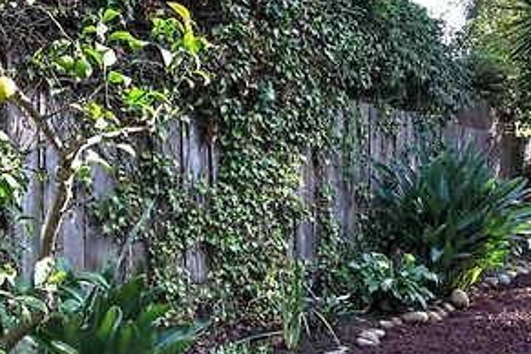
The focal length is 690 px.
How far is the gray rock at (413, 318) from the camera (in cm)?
408.6
